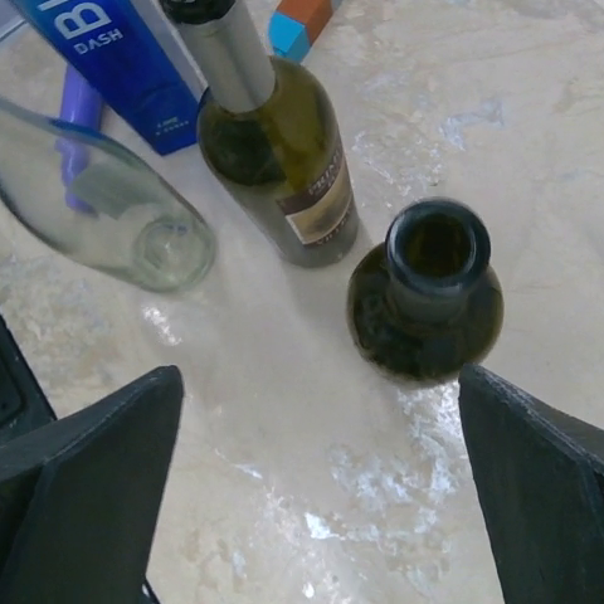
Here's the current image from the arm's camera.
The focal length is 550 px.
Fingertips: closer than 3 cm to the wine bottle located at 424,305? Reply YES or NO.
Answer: NO.
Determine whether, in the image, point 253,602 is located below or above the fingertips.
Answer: Below.
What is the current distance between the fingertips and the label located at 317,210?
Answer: 19.6 cm.
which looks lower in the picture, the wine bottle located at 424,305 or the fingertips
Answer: The fingertips.
